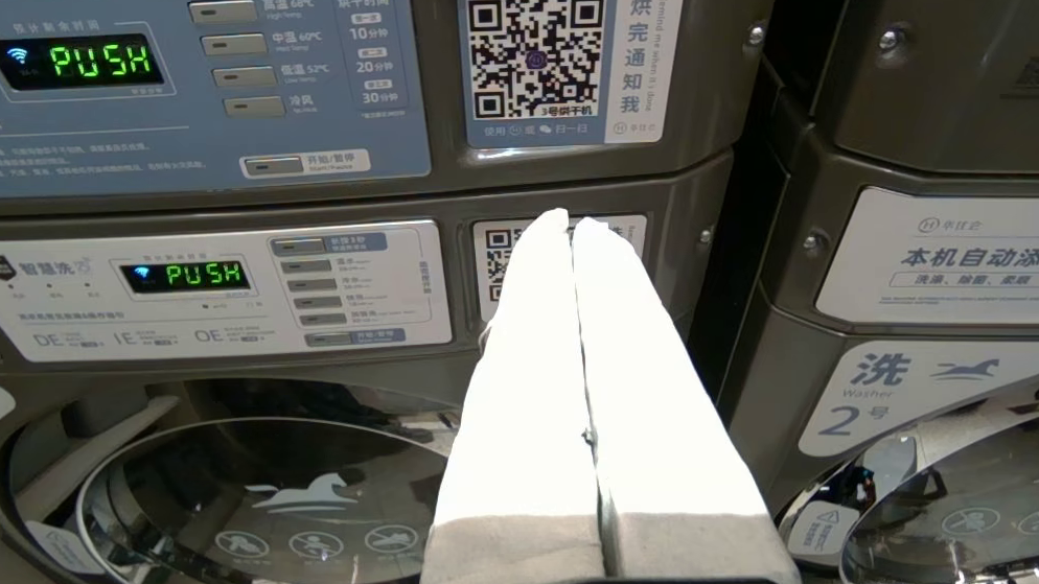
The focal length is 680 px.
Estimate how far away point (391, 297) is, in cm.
41.2
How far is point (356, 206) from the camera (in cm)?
36.2
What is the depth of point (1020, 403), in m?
0.526
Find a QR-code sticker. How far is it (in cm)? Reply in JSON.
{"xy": [536, 33], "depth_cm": 30.7}
